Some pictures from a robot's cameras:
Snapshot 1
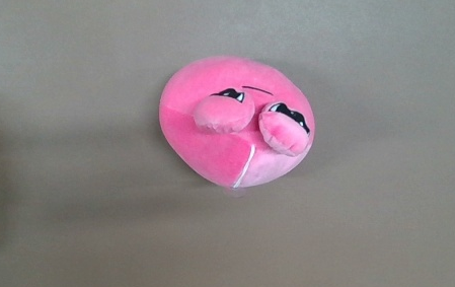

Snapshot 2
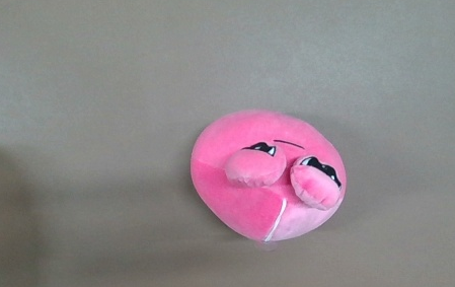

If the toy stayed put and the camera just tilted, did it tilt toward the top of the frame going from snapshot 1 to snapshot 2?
yes

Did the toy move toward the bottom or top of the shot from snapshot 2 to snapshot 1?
top

